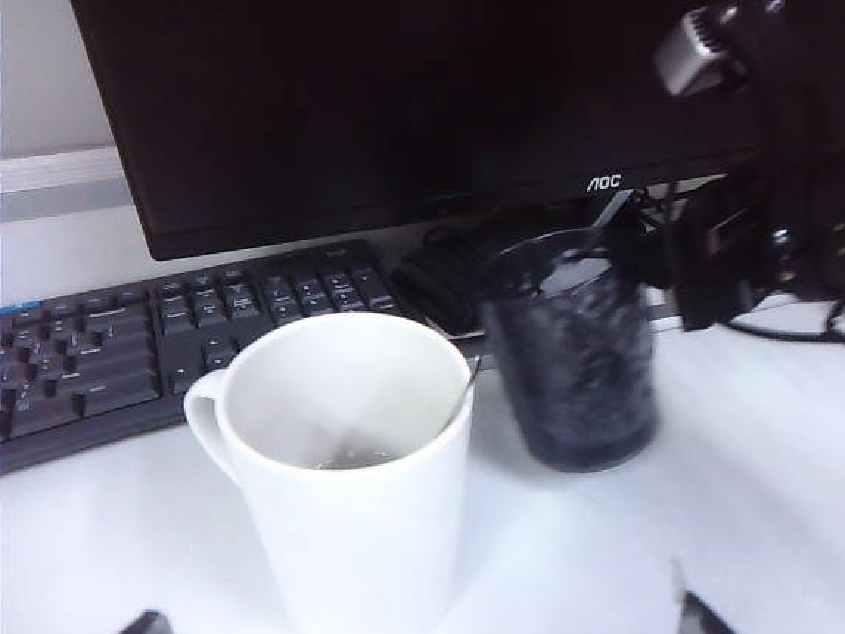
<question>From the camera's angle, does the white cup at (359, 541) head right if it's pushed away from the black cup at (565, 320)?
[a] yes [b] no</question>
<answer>b</answer>
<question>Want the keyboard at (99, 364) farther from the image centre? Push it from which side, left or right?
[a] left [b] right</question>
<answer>b</answer>
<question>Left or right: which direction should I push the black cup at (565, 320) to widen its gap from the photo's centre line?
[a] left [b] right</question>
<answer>b</answer>
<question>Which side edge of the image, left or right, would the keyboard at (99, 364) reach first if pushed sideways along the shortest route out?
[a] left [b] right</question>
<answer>a</answer>
